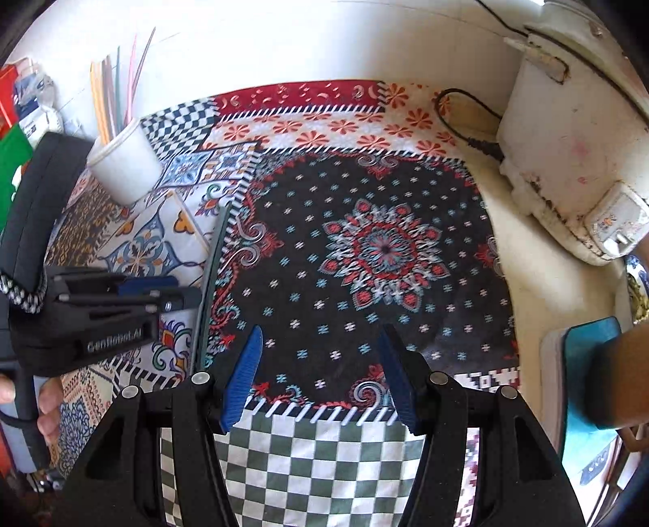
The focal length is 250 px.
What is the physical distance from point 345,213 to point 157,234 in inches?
7.64

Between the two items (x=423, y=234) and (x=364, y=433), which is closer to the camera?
(x=364, y=433)

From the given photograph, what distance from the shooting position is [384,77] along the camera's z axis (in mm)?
263

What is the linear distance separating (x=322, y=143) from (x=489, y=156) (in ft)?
0.745

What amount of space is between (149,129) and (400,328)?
1.645 ft

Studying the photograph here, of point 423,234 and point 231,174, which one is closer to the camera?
point 423,234

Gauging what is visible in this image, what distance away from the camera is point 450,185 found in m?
0.230

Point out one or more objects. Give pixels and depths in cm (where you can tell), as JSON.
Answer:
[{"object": "patchwork cloth", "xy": [365, 251], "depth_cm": 19.9}, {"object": "worn white appliance", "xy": [568, 153]}]

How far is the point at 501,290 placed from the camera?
172mm

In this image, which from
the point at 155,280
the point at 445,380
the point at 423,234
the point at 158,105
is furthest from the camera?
the point at 158,105

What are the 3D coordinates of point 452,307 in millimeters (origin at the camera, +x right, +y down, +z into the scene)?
(104, 31, 170)

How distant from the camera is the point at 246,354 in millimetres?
93

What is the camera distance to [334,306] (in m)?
0.180

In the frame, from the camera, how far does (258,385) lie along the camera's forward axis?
15.6cm

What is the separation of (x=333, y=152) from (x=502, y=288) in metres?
0.223

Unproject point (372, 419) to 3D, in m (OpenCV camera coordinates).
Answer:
(0.036, 0.099, 0.140)

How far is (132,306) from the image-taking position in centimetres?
10.8

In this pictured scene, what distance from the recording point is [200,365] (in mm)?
161
